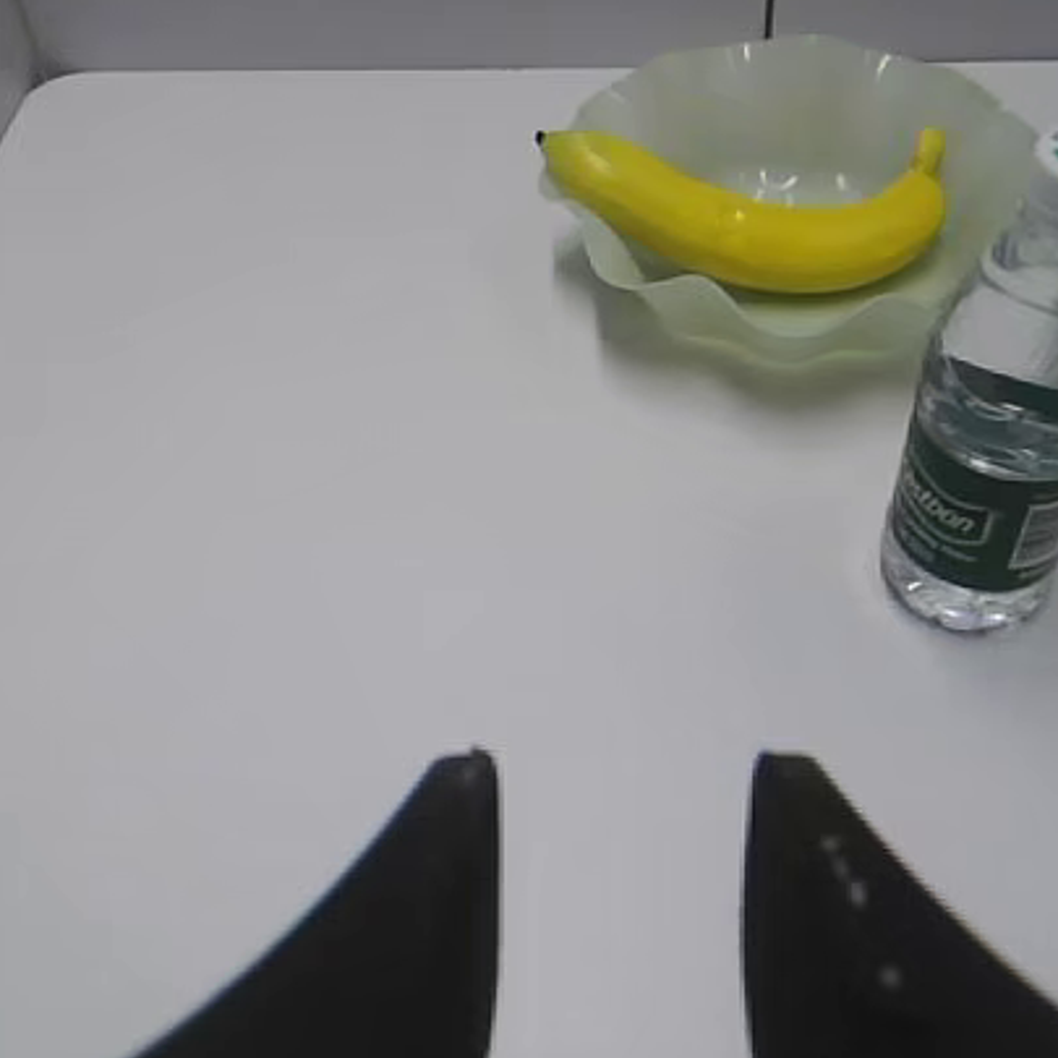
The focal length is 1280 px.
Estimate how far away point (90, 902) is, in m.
0.376
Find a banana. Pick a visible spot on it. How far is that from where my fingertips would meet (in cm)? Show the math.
Where the fingertips would meet: pixel (615, 840), depth ≈ 12.0 cm
Banana: pixel (803, 249), depth ≈ 53.8 cm
Forward = object depth − fingertip depth = 53.8 − 12.0 = 41.8 cm
Right of the fingertips ≈ 8.6 cm
Down from the fingertips ≈ -13.7 cm
Straight-line distance = √(forward² + right² + down²) = √(41.8² + 8.6² + (-13.7)²) = 44.8 cm
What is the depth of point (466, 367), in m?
0.536
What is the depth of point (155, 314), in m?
0.559
